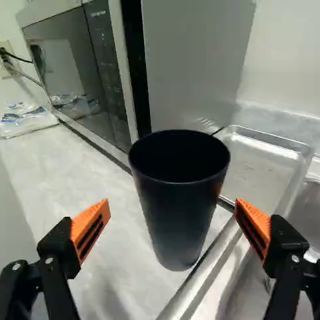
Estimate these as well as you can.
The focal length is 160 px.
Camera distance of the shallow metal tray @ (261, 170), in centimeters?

36.2 centimeters

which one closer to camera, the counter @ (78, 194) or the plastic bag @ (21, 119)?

The counter

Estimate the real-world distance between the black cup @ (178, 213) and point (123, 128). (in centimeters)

21.1 centimeters

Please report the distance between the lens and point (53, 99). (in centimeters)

55.8 centimeters

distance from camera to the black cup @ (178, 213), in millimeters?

126 millimeters

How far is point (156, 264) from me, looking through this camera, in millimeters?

224 millimeters

